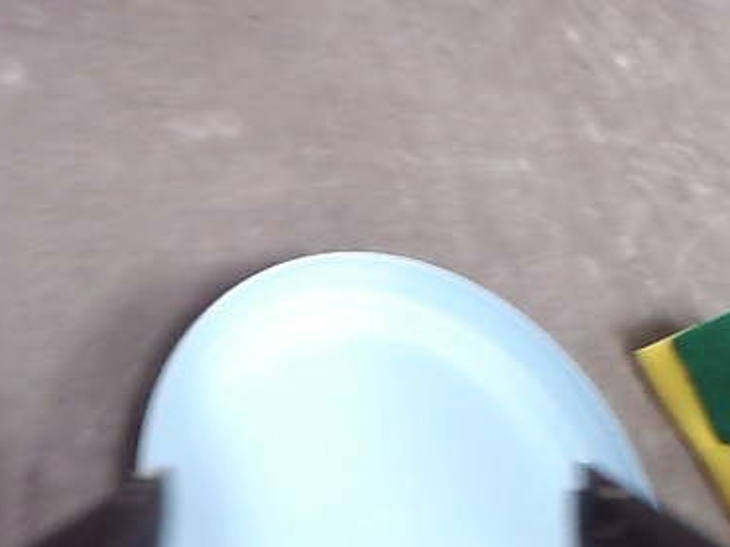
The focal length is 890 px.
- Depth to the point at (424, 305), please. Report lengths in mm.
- Close to 369 mm.
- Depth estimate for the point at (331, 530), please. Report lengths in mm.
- 304 mm from the camera.
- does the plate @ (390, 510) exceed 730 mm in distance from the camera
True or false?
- False
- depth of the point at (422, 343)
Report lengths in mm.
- It's about 368 mm away.
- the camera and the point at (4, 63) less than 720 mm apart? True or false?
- True
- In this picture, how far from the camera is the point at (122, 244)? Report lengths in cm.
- Approximately 33.8 cm.
